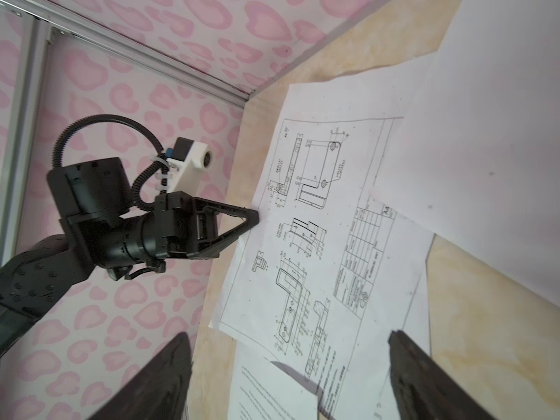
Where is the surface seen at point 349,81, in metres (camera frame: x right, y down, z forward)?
(0.071, -0.122, 0.236)

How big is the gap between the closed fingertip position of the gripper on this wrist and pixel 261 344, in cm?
23.5

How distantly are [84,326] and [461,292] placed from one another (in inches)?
30.06

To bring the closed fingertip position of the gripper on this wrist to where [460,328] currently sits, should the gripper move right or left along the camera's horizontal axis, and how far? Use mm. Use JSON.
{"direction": "right", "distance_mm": 93}

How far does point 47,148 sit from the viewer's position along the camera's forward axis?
0.503m

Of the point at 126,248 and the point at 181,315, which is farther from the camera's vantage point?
the point at 181,315

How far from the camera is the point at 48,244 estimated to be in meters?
0.282

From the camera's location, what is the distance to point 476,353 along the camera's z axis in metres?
0.113

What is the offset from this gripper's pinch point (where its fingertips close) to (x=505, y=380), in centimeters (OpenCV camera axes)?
(10.0, 2.1, 0.8)

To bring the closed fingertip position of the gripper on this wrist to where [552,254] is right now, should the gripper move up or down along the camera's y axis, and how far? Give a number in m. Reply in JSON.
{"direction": "up", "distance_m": 0.033}

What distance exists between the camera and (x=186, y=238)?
27.7cm

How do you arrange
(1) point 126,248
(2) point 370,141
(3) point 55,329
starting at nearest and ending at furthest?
1. (2) point 370,141
2. (1) point 126,248
3. (3) point 55,329

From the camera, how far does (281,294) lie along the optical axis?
279mm

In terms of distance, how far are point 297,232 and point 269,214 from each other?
0.242 feet

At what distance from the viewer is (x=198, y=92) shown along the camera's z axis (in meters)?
0.598

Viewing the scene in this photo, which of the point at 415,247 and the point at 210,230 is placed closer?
the point at 415,247

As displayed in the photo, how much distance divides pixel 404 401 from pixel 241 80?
596mm

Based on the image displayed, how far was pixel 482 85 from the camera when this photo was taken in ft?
0.424

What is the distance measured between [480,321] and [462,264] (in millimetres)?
27

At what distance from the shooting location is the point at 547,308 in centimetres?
9.5

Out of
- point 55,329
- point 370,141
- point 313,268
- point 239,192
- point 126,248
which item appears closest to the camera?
point 370,141

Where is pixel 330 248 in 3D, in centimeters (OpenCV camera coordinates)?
(4.8, 3.4, 21.9)

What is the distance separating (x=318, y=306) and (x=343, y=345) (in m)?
0.040

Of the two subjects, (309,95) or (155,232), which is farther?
(309,95)

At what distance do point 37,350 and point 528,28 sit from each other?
893 millimetres

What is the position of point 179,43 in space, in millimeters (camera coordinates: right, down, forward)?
(-194, -303, 466)

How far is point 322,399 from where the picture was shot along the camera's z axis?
197mm
